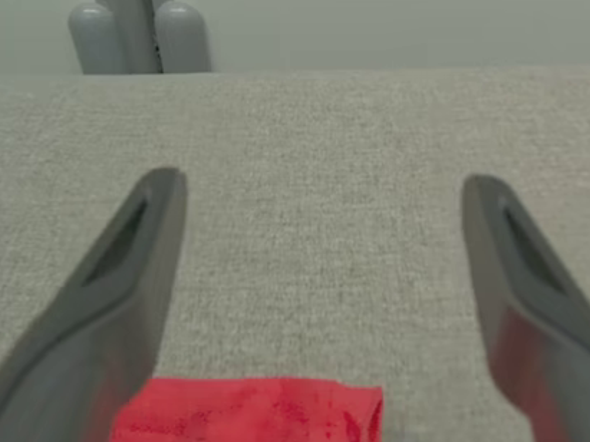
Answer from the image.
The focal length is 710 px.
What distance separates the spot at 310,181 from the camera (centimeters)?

about 22.7 centimeters

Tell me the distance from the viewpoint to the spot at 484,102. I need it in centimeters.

about 26.1 centimeters

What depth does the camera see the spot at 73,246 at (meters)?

about 0.208 meters

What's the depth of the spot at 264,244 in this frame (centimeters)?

about 20.6 centimeters

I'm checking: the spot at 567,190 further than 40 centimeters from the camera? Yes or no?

no

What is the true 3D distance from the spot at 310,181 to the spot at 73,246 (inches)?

about 2.9 inches

